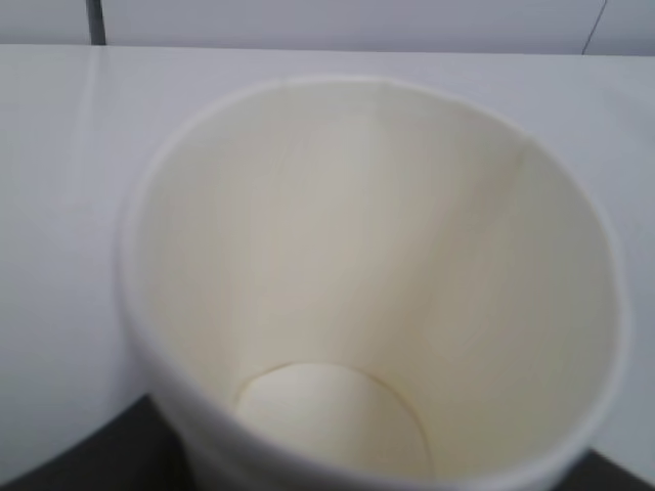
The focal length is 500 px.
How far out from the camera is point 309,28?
34.8 cm

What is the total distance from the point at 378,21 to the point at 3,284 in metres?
0.300

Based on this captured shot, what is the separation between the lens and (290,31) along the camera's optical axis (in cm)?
34.4

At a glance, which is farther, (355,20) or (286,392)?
(355,20)

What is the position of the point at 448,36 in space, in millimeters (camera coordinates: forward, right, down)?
(391, 94, -149)

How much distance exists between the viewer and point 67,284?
0.505 ft

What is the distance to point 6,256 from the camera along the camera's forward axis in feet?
0.524

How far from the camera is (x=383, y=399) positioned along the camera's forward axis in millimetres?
141

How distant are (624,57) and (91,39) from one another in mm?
424

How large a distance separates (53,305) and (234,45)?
0.787ft

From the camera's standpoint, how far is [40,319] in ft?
0.469

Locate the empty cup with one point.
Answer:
(368,256)

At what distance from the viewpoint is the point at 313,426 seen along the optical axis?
134 millimetres

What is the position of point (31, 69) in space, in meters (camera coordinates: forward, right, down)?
(0.264, -0.154, -0.083)

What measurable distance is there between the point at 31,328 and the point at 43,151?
9.6 cm

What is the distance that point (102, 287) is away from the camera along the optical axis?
15.5 cm

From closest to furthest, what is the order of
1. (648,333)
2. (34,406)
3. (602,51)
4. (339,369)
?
1. (34,406)
2. (339,369)
3. (648,333)
4. (602,51)

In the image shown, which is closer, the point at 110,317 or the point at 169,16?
the point at 110,317
